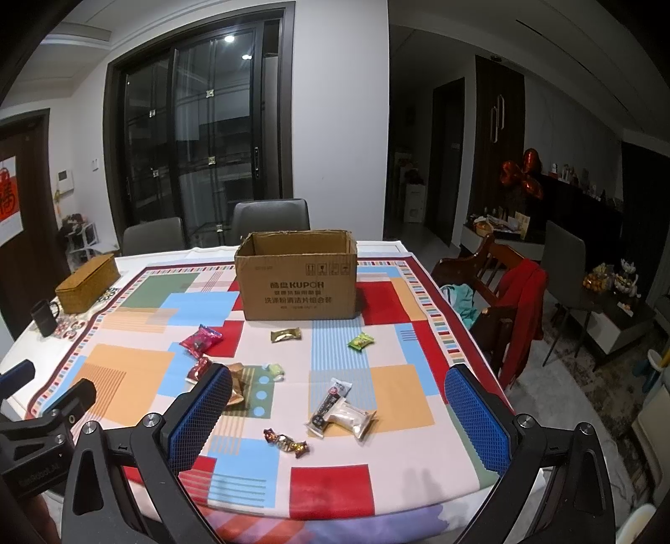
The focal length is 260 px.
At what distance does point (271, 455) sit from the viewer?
11.18 inches

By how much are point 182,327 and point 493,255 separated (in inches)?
40.80

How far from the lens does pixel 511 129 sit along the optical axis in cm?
187.6

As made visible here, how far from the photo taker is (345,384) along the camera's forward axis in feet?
1.30

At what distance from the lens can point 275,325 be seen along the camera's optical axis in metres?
0.52

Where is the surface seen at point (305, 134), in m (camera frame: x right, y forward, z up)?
(-0.206, 1.374, 0.939)

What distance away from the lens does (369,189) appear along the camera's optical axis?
5.193 feet

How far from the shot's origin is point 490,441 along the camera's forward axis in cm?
6.4

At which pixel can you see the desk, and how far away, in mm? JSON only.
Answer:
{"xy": [402, 452], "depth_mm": 288}

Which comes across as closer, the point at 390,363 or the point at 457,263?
the point at 390,363

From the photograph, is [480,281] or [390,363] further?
[480,281]

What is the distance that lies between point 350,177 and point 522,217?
1.99 m

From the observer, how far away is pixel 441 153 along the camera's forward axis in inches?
116.81

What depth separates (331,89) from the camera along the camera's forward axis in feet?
4.02

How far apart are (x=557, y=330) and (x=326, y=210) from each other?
205.6cm

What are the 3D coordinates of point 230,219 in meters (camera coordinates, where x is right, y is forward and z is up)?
(-0.803, 1.746, 0.510)

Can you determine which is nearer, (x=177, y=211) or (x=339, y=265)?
(x=339, y=265)

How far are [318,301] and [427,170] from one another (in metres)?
3.55
